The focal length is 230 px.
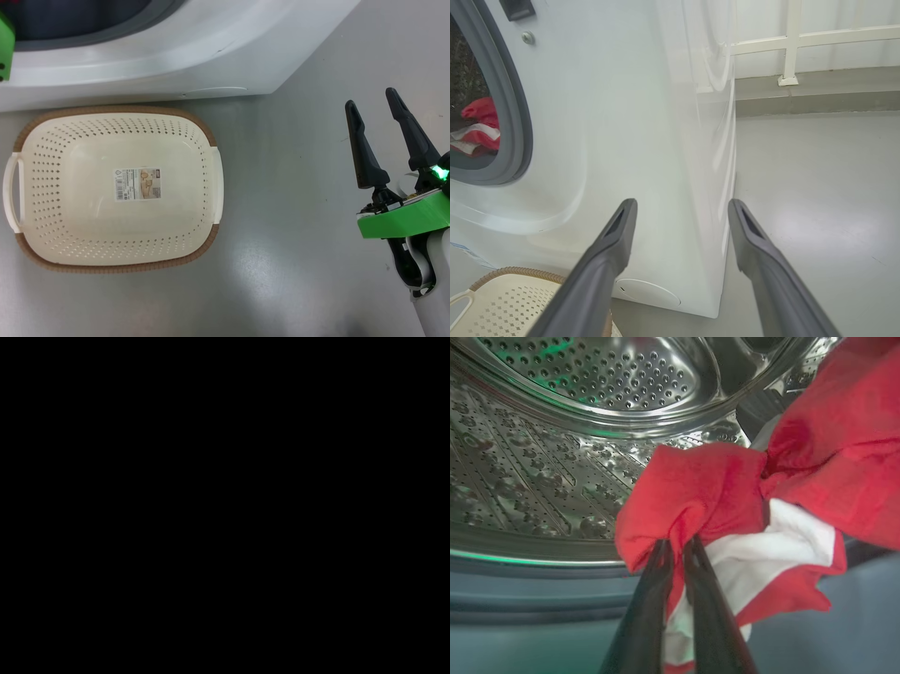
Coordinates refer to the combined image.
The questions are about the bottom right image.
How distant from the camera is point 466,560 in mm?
120

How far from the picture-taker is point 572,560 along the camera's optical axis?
0.15m

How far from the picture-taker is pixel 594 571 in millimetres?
155

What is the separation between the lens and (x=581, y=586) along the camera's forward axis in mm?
149

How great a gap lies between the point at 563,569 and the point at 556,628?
3.6cm

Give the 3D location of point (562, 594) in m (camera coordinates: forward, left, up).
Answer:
(0.141, 0.069, -0.055)

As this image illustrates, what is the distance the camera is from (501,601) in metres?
0.12

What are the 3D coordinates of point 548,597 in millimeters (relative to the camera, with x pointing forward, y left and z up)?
(137, 75, -55)

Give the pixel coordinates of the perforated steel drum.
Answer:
[518,459]

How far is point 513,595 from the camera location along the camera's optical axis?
0.13 meters

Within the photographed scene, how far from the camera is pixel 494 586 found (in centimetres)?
12.3

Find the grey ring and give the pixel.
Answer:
(496, 590)

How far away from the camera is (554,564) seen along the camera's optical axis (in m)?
0.15
